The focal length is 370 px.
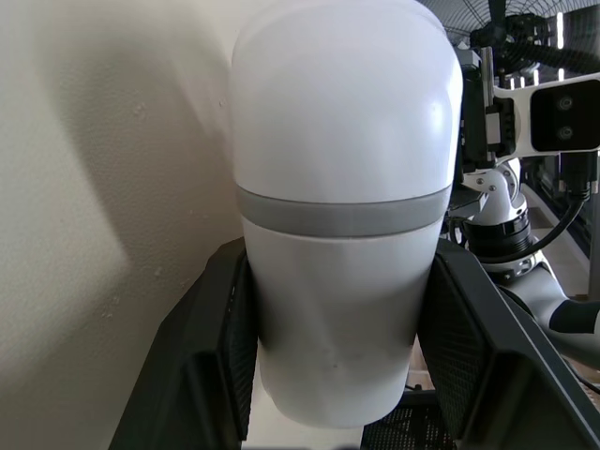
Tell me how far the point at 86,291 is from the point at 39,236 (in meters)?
0.013

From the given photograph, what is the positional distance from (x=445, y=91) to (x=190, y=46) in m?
0.069

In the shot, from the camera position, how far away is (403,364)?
0.278 ft

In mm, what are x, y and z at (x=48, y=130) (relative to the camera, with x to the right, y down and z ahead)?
(-45, -16, 64)

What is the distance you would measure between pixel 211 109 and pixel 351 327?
0.234 feet

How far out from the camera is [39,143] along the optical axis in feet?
0.207

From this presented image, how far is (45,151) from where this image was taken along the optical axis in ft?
0.209

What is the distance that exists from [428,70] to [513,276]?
0.325 m

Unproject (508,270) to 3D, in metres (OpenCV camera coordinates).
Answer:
(0.185, 0.043, 0.328)

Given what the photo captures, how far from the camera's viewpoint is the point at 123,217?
7.6cm

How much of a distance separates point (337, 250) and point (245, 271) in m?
0.024

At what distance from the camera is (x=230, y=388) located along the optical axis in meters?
0.066

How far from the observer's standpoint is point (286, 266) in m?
0.068

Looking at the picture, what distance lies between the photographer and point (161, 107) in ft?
0.284

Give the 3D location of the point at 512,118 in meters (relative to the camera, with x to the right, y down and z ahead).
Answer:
(0.114, -0.056, 0.197)

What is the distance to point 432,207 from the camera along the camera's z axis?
2.61 inches

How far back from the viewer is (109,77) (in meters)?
0.075
